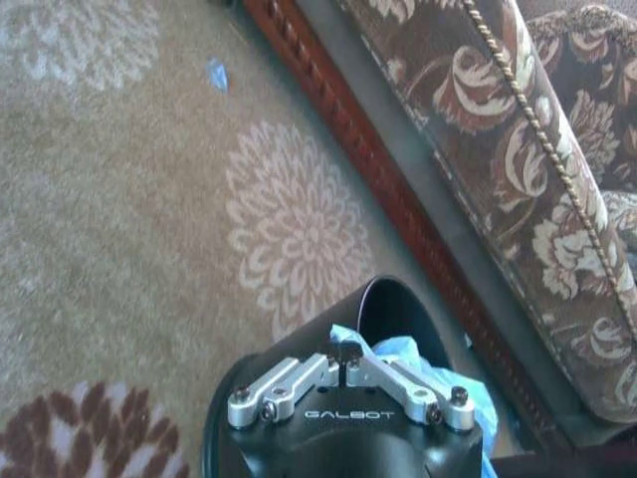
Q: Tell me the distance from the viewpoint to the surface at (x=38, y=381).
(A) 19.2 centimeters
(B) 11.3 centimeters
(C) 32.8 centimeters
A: (C)
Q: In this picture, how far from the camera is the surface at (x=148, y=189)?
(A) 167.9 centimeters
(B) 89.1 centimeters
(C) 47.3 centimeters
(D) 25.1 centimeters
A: (C)
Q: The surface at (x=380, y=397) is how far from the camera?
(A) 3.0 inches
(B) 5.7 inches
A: (B)
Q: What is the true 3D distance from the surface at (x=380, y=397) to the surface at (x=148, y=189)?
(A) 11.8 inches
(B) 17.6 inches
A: (B)
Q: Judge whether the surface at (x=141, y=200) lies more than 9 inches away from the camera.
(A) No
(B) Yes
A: (B)
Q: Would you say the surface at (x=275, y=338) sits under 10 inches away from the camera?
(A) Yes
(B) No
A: (B)
